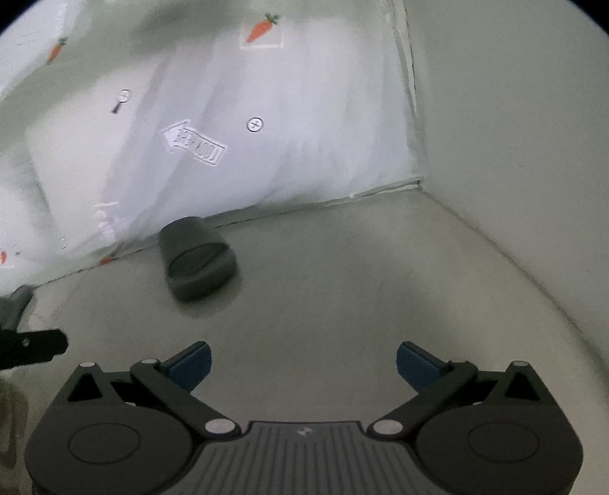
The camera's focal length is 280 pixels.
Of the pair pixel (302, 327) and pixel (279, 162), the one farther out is pixel (279, 162).
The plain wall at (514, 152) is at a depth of 27.6 cm.
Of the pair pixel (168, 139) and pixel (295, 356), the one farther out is pixel (168, 139).
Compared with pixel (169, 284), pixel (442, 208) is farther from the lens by 12.7 cm.
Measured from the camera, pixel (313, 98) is 44.6 cm away.
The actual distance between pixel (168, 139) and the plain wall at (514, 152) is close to 56.3 cm.
